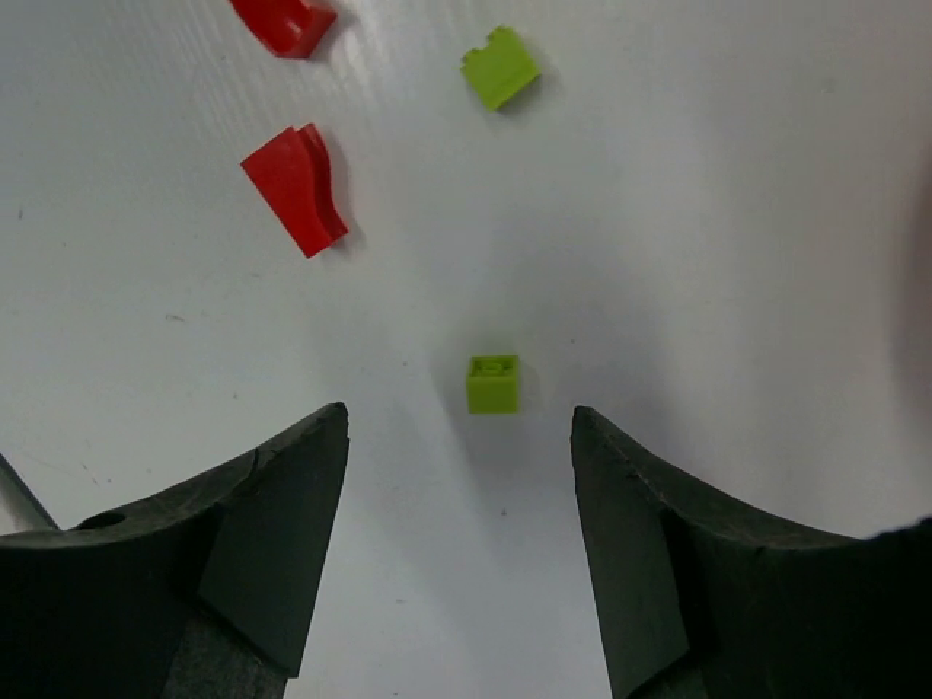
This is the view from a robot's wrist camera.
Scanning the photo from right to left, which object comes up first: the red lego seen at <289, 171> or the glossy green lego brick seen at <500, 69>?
the glossy green lego brick
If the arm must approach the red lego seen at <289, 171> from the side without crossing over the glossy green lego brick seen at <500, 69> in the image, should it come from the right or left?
left
